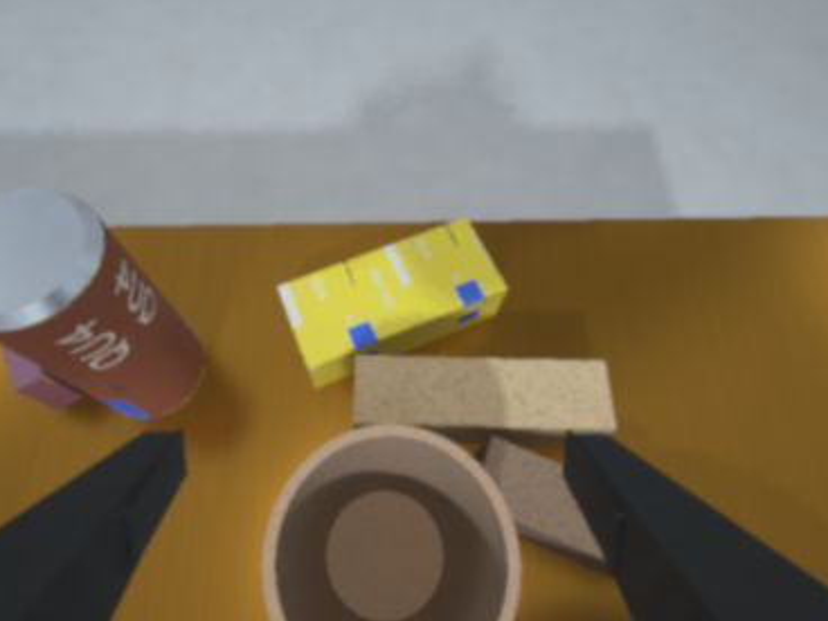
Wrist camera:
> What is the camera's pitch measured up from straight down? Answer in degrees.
23 deg.
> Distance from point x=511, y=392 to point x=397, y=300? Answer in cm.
7cm.
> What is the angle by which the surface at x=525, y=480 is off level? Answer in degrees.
0 deg.
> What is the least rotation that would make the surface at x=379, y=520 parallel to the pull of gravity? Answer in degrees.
90 deg.
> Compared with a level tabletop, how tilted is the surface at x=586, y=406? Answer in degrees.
0 deg.
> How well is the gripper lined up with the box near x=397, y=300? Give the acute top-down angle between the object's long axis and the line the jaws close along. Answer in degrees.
23 deg.
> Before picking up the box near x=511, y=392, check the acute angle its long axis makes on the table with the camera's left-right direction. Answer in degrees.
0 deg.
